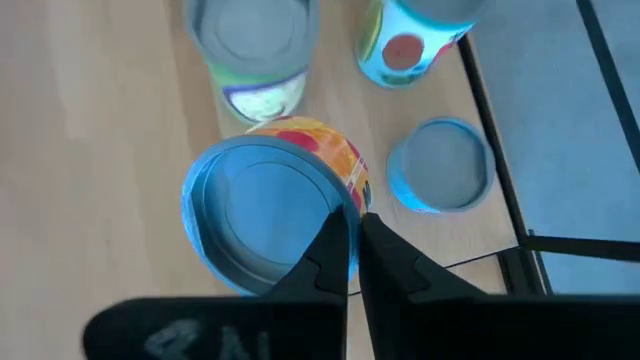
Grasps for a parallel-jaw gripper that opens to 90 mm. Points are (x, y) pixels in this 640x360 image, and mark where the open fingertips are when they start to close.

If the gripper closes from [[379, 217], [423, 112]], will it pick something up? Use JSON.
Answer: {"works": false, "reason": "blocked"}

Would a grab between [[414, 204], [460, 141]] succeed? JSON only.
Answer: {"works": false, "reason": "too_narrow"}

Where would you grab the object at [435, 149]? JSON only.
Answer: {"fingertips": [[403, 220], [442, 113]]}

